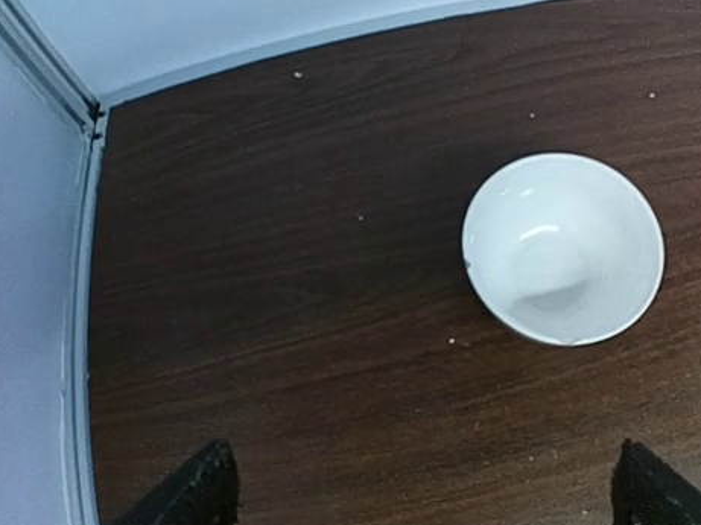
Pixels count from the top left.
the white bowl seen at (x=561, y=233) lateral offset from the fingertips: 8.9 cm right
forward distance from the fingertips along the tool axis to the white bowl seen at (x=561, y=233): 22.9 cm
